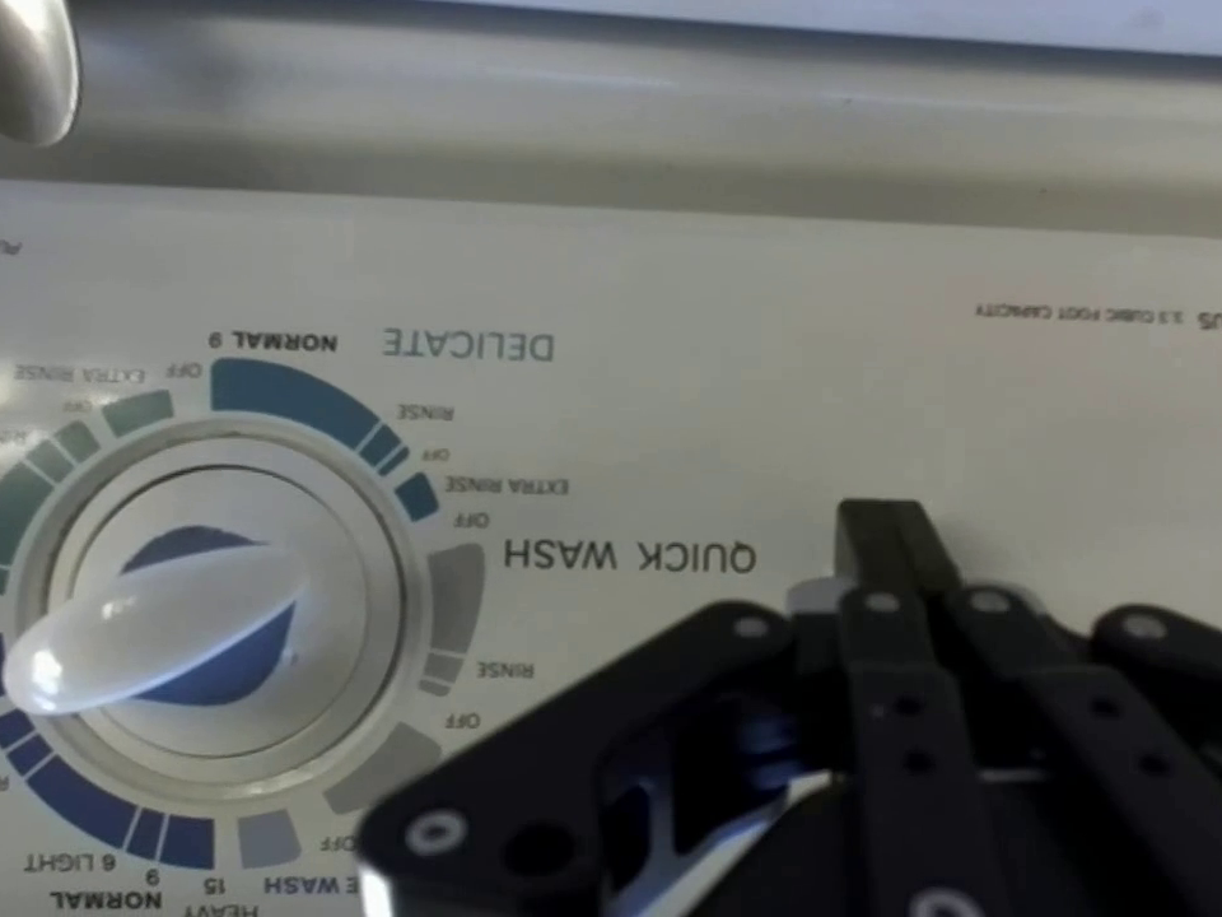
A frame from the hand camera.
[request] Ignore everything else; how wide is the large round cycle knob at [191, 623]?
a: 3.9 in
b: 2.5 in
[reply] b
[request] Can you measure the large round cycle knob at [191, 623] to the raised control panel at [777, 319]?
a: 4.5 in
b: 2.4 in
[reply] a
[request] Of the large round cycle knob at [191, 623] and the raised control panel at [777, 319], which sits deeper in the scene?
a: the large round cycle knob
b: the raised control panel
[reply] b
